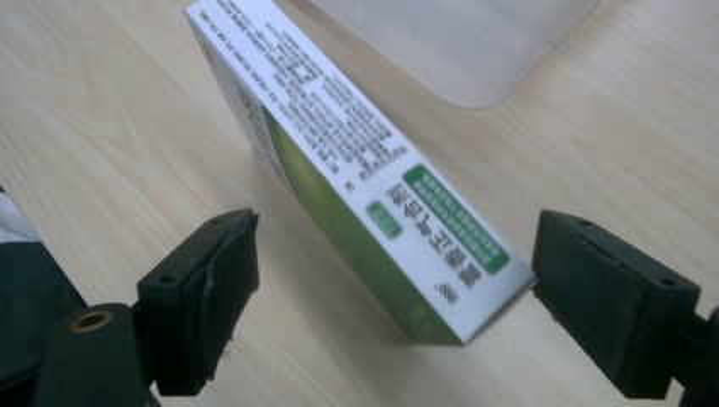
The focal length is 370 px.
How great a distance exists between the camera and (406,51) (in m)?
0.244

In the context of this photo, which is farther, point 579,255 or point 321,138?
point 321,138

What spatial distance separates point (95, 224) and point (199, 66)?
115 millimetres

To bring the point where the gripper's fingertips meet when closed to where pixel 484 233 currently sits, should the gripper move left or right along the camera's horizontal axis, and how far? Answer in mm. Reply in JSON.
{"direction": "right", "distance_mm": 25}

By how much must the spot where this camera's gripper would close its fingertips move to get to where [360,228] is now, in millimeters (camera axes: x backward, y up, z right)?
(7, -1, -8)

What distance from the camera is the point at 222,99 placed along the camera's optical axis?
229mm

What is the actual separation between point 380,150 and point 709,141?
244mm

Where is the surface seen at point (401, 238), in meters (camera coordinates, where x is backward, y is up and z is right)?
(-0.098, -0.009, 0.011)

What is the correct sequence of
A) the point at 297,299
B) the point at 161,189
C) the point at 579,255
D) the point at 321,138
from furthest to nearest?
the point at 161,189
the point at 297,299
the point at 321,138
the point at 579,255

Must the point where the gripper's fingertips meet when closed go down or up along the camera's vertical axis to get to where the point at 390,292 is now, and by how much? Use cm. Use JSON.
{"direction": "down", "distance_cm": 2.6}

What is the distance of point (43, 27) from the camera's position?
0.809 feet

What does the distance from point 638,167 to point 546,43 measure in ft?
0.333

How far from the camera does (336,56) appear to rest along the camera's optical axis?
245 mm

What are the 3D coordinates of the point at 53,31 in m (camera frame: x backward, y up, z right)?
(-0.246, 0.116, -0.205)

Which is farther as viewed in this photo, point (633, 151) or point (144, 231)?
point (633, 151)

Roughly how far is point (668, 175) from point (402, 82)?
16.9cm

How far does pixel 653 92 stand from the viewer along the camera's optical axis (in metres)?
0.241

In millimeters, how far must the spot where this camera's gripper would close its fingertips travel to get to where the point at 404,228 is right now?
14

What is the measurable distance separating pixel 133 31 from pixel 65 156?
98 mm

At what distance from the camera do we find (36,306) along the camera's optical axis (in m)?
0.243

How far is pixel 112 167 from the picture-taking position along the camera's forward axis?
210 mm

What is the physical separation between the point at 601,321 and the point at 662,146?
0.213 meters

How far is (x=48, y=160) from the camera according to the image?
0.210m

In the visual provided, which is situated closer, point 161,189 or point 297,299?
point 297,299

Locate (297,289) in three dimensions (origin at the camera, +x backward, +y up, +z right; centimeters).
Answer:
(-18.7, -4.4, -3.1)

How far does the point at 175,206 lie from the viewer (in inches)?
7.95

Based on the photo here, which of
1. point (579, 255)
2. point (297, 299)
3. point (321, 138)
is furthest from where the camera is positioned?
point (297, 299)
